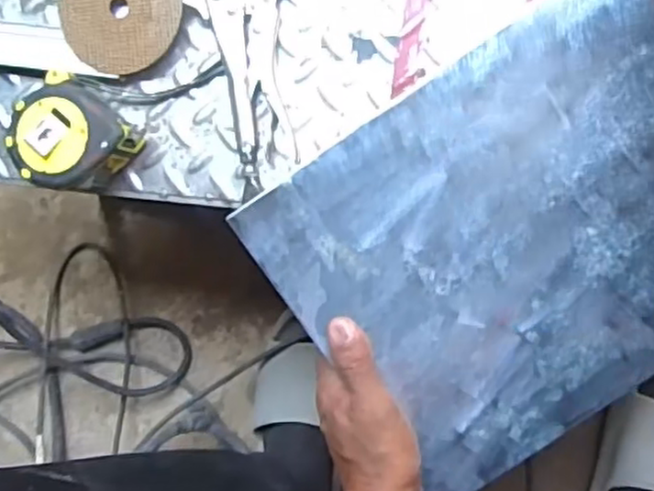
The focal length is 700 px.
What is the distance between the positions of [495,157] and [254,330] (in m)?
0.47

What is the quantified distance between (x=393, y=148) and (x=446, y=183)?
0.04 m

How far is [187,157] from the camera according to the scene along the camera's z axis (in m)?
0.54

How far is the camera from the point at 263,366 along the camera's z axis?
2.664 feet

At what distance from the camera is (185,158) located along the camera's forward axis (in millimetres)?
543

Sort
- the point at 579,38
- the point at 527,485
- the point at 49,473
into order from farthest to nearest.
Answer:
the point at 527,485 > the point at 49,473 > the point at 579,38

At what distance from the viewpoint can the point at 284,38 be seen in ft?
1.71

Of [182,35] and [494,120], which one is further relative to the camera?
[182,35]

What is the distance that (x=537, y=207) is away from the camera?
45.3 centimetres

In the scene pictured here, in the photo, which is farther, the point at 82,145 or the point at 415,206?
the point at 82,145

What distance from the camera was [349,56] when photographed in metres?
0.51

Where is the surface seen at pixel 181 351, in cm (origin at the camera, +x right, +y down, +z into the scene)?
(-17.3, 12.6, 86.2)

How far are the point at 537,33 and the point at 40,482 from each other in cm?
42.4

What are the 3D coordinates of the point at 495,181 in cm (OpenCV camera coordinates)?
(11.3, -4.3, 45.3)

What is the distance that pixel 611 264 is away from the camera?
1.498ft

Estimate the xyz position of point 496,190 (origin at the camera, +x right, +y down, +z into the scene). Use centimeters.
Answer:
(11.3, -3.7, 45.3)

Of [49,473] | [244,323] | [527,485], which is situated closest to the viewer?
[49,473]

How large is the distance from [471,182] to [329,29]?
16.5cm

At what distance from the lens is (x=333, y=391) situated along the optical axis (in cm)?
48.5

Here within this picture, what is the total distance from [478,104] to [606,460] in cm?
46.5

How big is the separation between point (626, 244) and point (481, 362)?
126 mm

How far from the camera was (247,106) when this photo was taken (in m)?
0.52
